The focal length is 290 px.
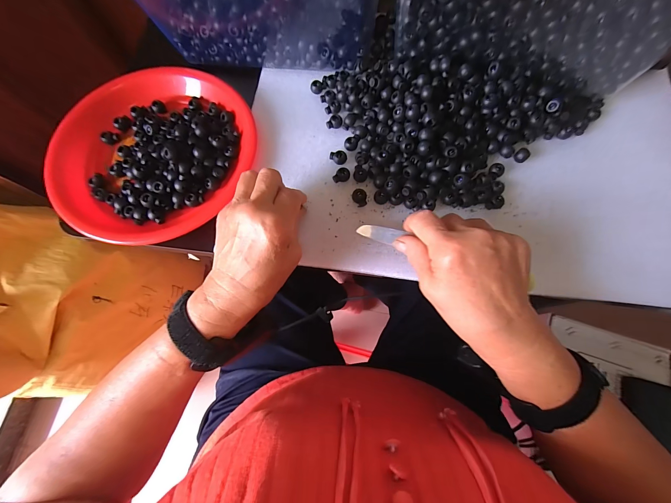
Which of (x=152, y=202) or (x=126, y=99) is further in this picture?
(x=126, y=99)

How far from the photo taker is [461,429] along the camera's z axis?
245 millimetres

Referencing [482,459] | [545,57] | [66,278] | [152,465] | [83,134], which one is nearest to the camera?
[482,459]

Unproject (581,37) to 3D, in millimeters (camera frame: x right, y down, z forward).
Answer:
(237, -205, 283)

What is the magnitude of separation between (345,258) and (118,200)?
0.259 meters

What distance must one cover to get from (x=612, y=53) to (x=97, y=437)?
57.5 centimetres

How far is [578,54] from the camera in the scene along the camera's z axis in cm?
29.9

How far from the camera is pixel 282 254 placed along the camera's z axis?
0.248 meters

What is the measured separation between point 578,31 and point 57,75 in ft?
3.207

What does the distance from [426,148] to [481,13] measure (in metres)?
0.129

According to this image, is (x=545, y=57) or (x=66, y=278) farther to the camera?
(x=66, y=278)

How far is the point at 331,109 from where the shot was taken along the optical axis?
356 mm

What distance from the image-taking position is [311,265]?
0.304m

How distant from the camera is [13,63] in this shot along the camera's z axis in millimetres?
611

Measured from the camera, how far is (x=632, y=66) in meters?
0.300

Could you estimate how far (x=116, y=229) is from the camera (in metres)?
0.318

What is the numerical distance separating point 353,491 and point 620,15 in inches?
17.10

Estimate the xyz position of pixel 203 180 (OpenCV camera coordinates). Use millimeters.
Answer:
(-148, -80, 332)

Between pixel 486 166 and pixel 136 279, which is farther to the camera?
pixel 136 279

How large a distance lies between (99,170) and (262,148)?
0.200 m

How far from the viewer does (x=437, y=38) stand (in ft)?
1.011

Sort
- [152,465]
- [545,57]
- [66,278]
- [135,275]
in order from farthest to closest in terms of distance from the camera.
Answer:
[135,275] → [66,278] → [545,57] → [152,465]

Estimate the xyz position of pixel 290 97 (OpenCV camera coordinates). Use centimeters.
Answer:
(-5.7, -19.5, 37.3)
